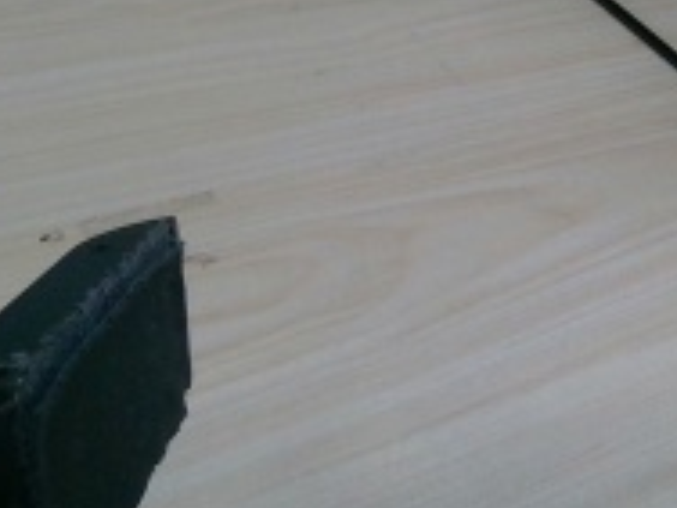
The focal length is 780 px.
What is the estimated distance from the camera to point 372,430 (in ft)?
0.640

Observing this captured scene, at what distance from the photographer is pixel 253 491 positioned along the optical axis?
0.608ft

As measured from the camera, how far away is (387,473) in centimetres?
18.7

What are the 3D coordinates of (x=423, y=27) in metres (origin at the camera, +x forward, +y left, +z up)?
(0.332, -0.037, 0.098)

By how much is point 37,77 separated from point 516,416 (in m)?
0.218

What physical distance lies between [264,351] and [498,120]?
5.15 inches

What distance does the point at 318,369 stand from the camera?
0.209 m

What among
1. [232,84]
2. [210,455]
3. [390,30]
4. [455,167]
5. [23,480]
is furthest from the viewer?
[390,30]

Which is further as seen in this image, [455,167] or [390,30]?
[390,30]

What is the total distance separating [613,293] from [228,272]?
113mm

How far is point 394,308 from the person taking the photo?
22.3 cm

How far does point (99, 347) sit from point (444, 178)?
0.197 m

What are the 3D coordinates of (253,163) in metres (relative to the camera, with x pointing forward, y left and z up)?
(0.268, 0.028, 0.031)

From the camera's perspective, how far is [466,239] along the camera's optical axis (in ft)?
0.793

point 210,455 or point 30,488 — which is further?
point 210,455

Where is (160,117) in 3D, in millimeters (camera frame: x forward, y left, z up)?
(286, 63, 49)

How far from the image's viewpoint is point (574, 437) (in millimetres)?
193

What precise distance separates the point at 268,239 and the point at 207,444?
0.231ft

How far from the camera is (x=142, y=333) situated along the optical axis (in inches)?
3.38

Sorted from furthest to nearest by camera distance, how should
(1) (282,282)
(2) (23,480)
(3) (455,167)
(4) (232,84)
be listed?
(4) (232,84), (3) (455,167), (1) (282,282), (2) (23,480)

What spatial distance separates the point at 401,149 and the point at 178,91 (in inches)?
3.48

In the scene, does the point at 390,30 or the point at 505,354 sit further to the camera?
the point at 390,30

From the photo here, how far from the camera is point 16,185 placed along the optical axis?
26.0cm
